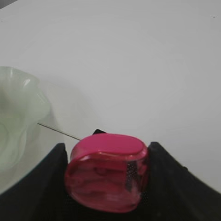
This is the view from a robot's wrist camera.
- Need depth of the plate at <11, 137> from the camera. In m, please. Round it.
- 0.32 metres
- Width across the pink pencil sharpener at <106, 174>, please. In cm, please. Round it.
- 4 centimetres
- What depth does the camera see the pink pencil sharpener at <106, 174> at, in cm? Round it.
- 10 centimetres
